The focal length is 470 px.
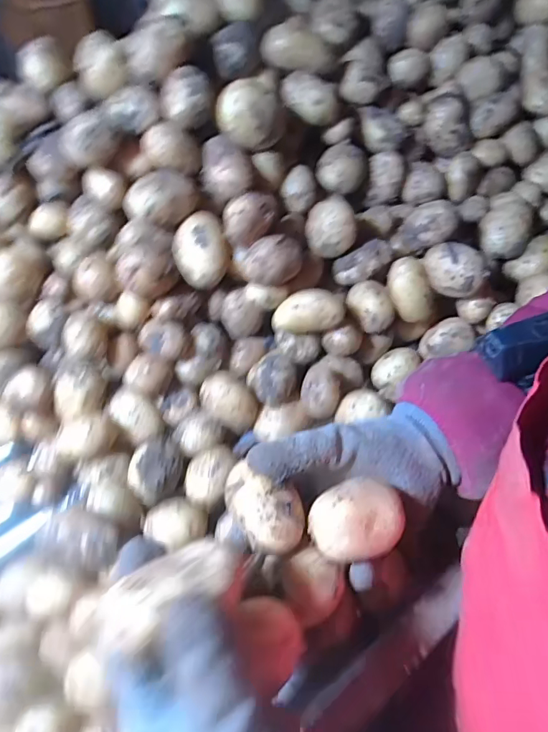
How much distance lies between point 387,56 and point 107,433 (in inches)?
21.67

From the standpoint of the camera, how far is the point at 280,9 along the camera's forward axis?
0.524 metres

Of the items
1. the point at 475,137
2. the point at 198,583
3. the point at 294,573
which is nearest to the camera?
the point at 198,583

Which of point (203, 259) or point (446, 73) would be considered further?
point (446, 73)

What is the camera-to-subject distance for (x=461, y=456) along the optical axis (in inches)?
12.57

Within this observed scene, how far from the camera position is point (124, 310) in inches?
18.33

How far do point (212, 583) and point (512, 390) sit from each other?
9.02 inches

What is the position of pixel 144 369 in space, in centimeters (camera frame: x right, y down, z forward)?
(-13.0, 0.3, 46.8)

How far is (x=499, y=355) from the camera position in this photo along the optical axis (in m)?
0.306

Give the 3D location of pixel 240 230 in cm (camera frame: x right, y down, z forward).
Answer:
(-3.1, -12.2, 42.0)

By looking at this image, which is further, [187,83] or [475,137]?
[475,137]

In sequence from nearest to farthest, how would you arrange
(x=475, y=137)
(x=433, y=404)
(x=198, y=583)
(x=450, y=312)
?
(x=198, y=583) → (x=433, y=404) → (x=450, y=312) → (x=475, y=137)

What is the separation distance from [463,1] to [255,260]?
0.503 m

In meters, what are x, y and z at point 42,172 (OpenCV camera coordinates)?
(-0.226, -0.189, 0.456)

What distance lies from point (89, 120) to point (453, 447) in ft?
1.340

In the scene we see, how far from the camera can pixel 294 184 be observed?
49.5cm

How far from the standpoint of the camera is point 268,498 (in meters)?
0.273

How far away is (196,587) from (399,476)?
0.510 feet

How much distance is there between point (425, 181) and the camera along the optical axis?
1.766 feet

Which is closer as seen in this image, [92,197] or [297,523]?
[297,523]

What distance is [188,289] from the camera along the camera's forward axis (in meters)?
0.458

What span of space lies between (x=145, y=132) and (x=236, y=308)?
18.0 centimetres

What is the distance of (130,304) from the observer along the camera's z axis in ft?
1.512
